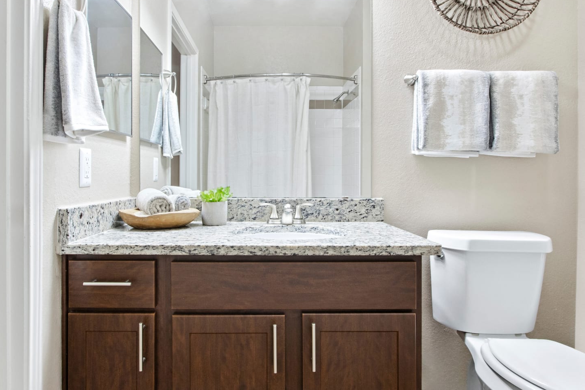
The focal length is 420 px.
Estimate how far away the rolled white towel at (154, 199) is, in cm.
154.4
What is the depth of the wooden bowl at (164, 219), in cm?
152.3
